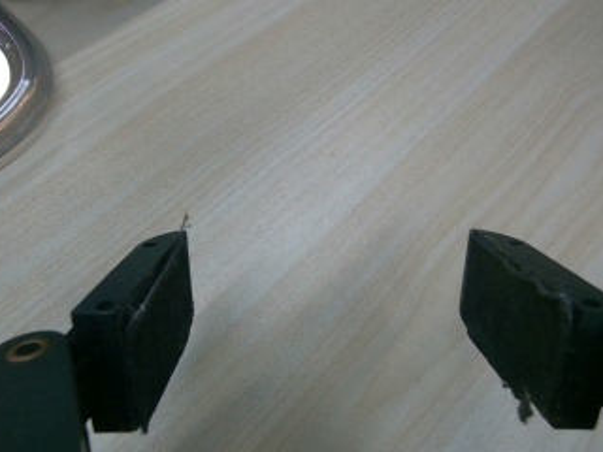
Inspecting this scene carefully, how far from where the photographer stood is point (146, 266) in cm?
7.7

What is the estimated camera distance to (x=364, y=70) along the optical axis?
16.6 cm

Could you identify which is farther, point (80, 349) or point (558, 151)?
point (558, 151)

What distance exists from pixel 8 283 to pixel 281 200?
0.287 feet

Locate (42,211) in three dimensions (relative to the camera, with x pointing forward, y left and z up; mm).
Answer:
(130, 84, 5)

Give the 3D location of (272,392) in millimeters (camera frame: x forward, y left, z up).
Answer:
(115, 8, -47)

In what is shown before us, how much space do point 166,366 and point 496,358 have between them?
0.217 feet

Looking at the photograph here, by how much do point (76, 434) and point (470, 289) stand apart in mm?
79

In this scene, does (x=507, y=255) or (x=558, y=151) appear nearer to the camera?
(x=507, y=255)

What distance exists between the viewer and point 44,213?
130 mm

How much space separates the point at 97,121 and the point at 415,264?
0.123 metres

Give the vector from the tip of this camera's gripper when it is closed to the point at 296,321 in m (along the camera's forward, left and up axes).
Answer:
(0.011, 0.010, -0.022)

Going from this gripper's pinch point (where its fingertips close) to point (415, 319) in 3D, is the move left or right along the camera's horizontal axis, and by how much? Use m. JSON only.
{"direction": "right", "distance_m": 0.027}

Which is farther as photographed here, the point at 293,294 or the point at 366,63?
the point at 366,63

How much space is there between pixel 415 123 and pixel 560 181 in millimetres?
57

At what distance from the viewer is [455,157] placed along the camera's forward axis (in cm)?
15.3

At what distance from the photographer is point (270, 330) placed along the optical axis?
0.121 m

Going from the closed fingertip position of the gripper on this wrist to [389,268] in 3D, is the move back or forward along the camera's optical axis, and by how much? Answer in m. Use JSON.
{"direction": "forward", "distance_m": 0.020}

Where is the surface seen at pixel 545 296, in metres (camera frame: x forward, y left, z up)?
(0.069, -0.041, -0.012)

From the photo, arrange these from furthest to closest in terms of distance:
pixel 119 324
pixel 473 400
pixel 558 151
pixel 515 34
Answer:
pixel 515 34 → pixel 558 151 → pixel 473 400 → pixel 119 324

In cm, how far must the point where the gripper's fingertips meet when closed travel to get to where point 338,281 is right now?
2.0

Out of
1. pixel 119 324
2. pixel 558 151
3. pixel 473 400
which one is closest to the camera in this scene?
pixel 119 324

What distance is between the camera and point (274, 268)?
0.129 meters

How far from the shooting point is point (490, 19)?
18.5 centimetres

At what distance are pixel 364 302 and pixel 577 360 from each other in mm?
66

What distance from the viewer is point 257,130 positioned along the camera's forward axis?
150 millimetres

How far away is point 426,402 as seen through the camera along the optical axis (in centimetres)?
11.7
